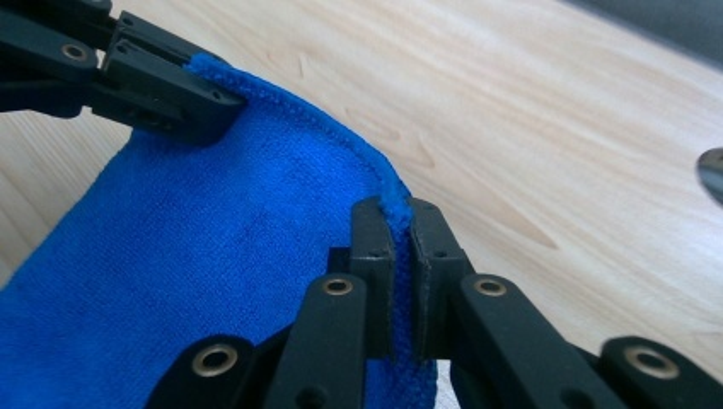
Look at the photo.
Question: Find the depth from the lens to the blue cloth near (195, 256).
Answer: About 0.123 meters.

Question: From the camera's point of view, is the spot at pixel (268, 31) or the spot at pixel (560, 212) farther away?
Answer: The spot at pixel (268, 31).

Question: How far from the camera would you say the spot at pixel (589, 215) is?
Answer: About 0.186 meters.

